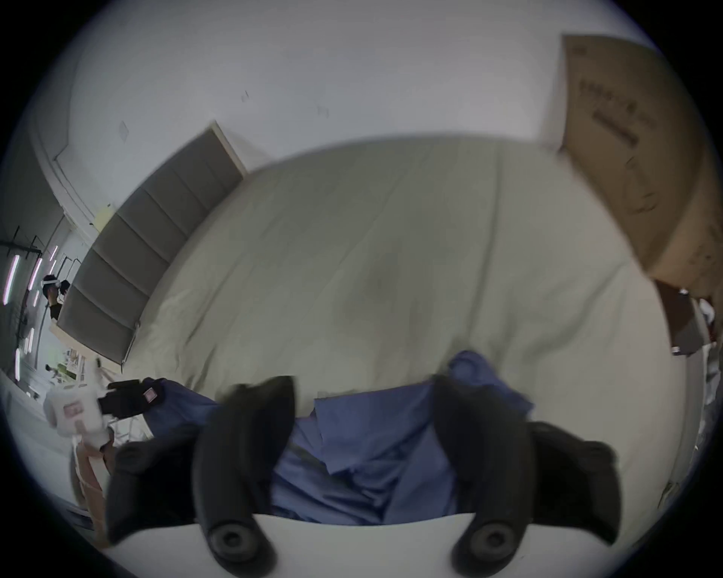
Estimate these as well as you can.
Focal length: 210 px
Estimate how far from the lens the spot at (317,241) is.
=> 39.7 centimetres
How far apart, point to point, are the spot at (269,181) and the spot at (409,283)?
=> 70.2 centimetres
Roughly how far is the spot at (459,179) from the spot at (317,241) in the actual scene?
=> 32.9 centimetres
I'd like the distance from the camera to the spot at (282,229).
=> 46.1 centimetres
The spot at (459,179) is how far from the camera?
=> 39.1 centimetres
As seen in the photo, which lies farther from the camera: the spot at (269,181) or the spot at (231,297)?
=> the spot at (269,181)
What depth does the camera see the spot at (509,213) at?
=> 30.7 centimetres
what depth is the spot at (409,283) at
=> 29.1 centimetres
